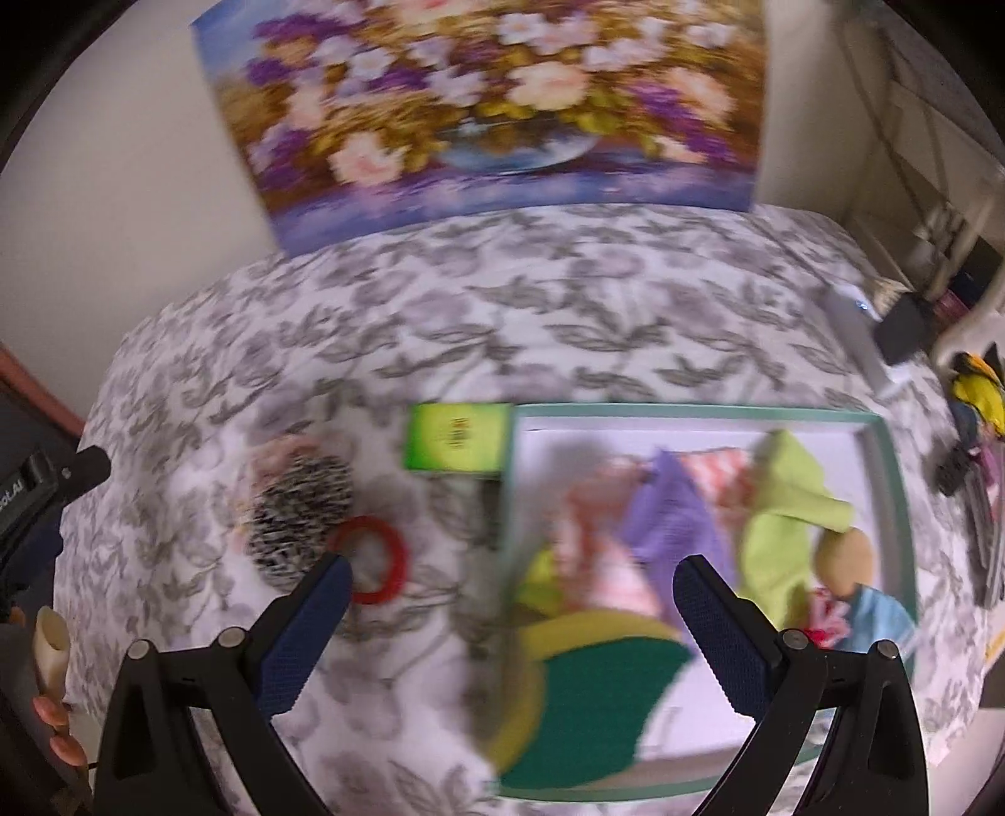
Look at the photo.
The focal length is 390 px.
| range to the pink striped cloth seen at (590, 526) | 19.2 centimetres. |
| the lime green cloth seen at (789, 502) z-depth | 18.1 centimetres. |
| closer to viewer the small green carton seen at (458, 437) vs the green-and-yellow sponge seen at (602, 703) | The green-and-yellow sponge. |
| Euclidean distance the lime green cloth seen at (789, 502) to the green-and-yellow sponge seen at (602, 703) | 15.4 centimetres. |
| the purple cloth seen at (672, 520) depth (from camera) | 15.4 centimetres. |
